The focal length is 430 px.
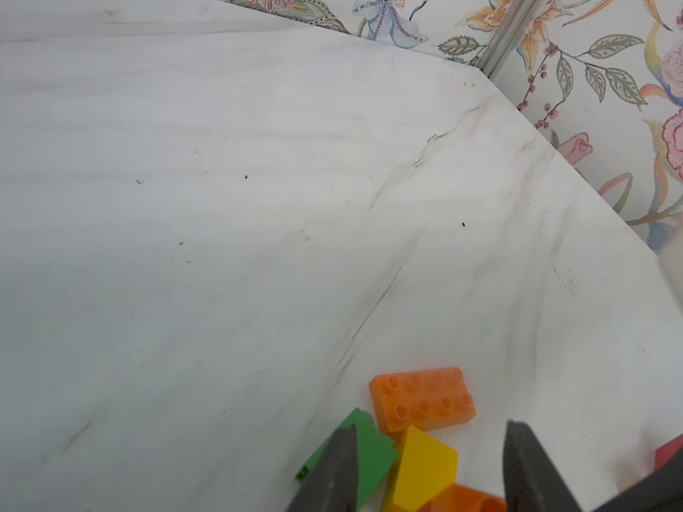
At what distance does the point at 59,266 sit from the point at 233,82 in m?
0.228

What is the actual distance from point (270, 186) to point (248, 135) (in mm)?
59

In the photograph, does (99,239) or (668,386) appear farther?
(668,386)

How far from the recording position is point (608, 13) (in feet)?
2.029

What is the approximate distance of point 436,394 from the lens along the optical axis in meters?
0.260

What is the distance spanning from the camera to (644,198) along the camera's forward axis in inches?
24.13

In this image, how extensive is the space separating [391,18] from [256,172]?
0.457 meters

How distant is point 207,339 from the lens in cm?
25.1

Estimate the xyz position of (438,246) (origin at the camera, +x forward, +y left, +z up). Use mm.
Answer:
(371, -88, 8)

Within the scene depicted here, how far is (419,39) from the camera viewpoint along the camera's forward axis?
71.4cm

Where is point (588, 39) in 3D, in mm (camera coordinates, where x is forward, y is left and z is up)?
(653, -433, 359)

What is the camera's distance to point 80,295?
0.801ft

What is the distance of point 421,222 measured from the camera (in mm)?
384

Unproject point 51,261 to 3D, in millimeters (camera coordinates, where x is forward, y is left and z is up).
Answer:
(250, 140, -1)

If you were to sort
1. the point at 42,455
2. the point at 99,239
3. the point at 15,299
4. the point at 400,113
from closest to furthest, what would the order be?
the point at 42,455 < the point at 15,299 < the point at 99,239 < the point at 400,113

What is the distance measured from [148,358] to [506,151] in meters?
0.489

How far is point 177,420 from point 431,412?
0.129 meters

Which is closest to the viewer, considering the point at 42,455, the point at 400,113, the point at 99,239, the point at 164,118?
the point at 42,455

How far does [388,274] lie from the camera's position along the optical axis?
32.6 cm

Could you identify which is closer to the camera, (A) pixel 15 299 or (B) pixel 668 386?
(A) pixel 15 299

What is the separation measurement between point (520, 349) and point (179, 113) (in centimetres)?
31.8

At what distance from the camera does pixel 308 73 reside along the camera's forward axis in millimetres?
482
